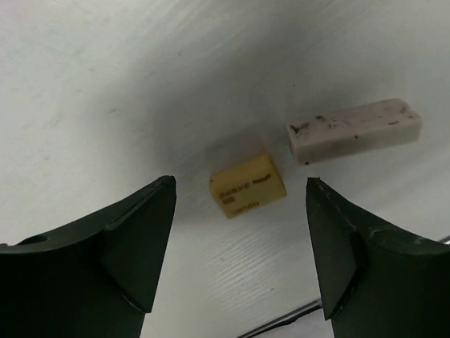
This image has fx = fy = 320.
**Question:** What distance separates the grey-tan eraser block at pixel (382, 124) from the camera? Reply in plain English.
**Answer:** The grey-tan eraser block at pixel (382, 124) appears at a camera distance of 5.0 inches.

